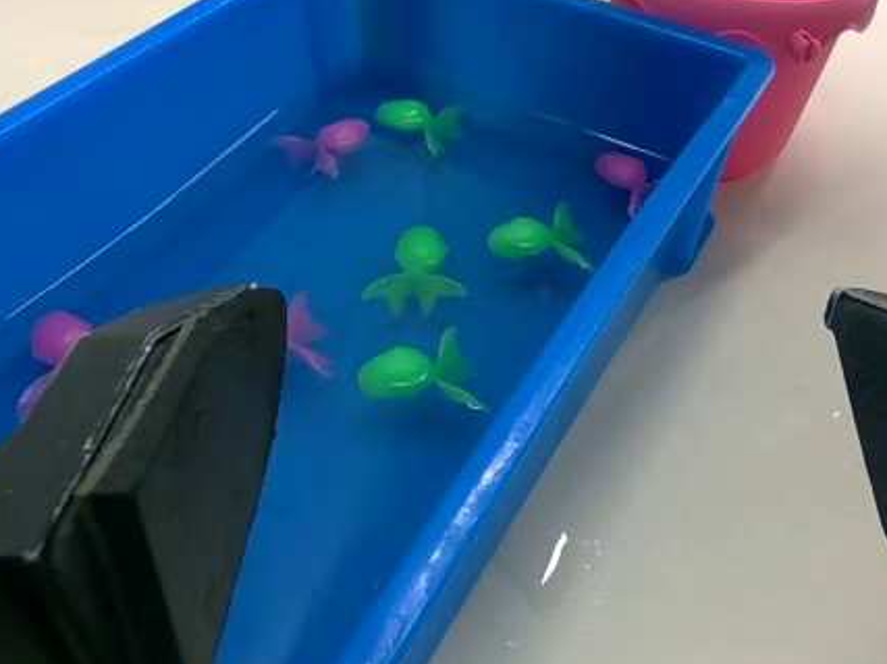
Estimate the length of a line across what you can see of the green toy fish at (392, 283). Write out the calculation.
Real span ≈ 3.5 cm
Opposite edges: (362, 298), (443, 260)
Apparent span = √((443 - 362)² + (298 - 260)²) = 89 px
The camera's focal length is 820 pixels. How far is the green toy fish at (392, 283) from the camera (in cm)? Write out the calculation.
Distance = focal length · real span / apparent span = 820 · 3.5 / 89 = 32.2 cm
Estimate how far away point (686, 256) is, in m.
0.324
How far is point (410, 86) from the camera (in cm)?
38.4
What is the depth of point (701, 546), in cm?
27.0
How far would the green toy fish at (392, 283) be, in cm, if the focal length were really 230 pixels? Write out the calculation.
Distance = focal length · real span / apparent span = 230 · 3.5 / 89 = 9.0 cm
